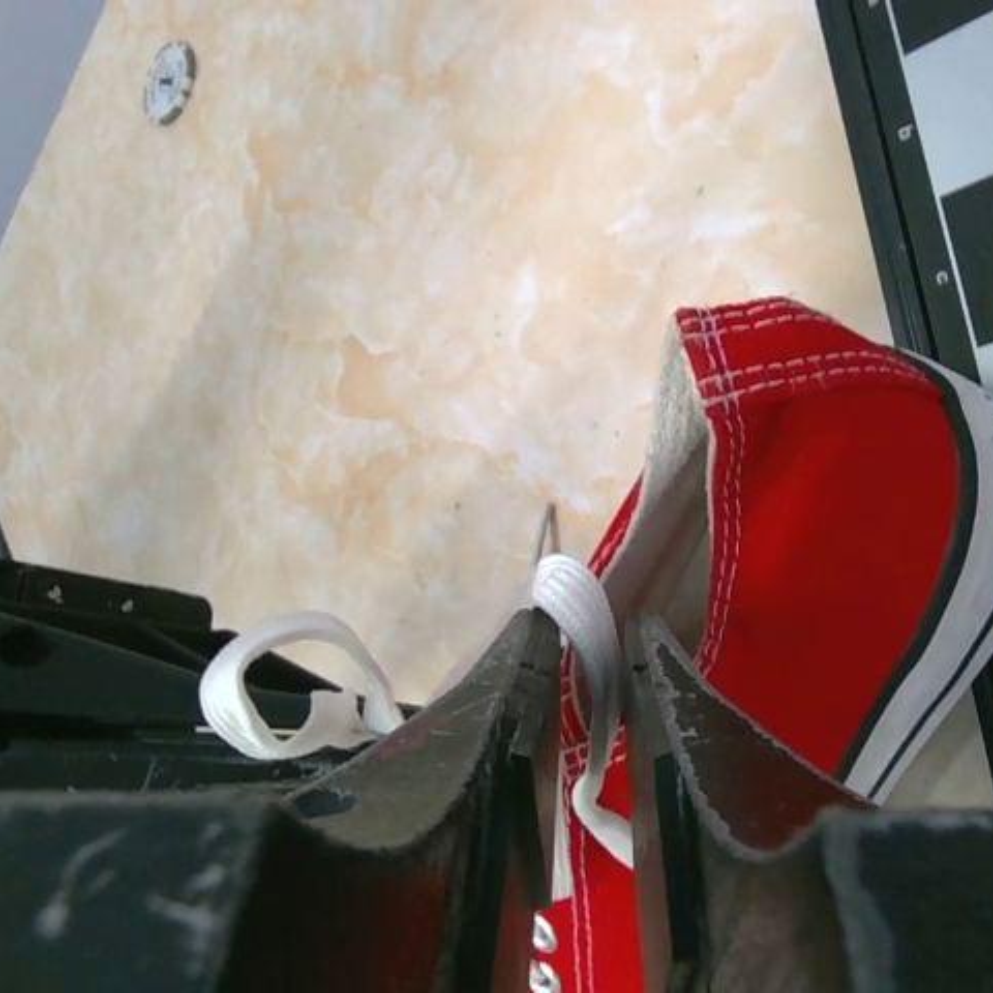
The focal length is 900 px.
**If the camera swivels sideways, in which direction, left or right, is the red canvas shoe located at (826, 532) lost before it is ever centred?**
Left

**Suppose each object is pasted where the other one was. Is the red canvas shoe located at (826, 532) now to the left or right of the white shoelace located at (563, 584)?**
Left

